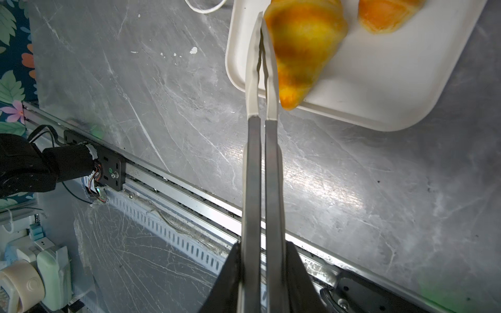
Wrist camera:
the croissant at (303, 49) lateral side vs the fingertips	Right
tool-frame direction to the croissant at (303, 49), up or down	Up
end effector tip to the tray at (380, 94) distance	178 millimeters
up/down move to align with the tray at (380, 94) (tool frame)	Up: 55 millimeters
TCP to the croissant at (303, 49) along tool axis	112 millimeters
